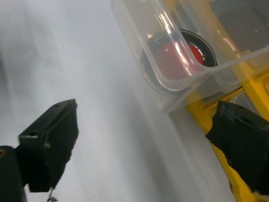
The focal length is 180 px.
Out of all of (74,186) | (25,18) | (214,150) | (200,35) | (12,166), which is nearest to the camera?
(12,166)

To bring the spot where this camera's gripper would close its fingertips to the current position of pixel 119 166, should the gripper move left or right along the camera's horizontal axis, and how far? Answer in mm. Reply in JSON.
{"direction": "left", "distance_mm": 23}

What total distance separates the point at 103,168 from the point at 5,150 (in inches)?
7.45

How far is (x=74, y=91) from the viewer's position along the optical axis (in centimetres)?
26.6

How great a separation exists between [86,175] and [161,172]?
3.88 inches

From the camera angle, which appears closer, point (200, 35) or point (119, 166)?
point (200, 35)

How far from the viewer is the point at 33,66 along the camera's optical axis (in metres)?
0.273

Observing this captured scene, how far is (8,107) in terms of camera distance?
0.820 feet

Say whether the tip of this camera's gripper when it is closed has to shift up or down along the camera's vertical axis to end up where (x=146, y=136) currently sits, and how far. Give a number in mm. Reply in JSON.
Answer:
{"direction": "down", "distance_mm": 43}

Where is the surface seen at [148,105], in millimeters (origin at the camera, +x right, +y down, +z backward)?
(20, 7, -270)

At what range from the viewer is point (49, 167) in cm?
6.5

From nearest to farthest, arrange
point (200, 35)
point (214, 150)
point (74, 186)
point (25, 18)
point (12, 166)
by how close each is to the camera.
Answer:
point (12, 166) < point (200, 35) < point (74, 186) < point (214, 150) < point (25, 18)

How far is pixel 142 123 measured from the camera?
26.1cm

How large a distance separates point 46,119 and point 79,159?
0.184m

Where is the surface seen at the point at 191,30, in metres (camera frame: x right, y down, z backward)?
(0.060, -0.075, -0.196)

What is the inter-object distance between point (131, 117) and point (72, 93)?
0.093 metres

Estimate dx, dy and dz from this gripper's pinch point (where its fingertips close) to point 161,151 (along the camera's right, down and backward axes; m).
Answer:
(0.032, 0.062, -0.138)

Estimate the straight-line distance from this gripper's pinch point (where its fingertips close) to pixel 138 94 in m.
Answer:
0.162

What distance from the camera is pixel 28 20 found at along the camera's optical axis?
0.976 feet

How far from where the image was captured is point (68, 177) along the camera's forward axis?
0.229 m

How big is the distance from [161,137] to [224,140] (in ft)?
0.568

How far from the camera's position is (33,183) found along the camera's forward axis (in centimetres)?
6.6

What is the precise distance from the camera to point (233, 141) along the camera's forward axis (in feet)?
0.267

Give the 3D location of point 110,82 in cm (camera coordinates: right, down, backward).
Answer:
(-3.6, -2.9, -27.6)

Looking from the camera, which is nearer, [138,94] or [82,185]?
[82,185]

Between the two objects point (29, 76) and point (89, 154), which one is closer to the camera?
point (89, 154)

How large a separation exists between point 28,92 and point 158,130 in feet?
0.645
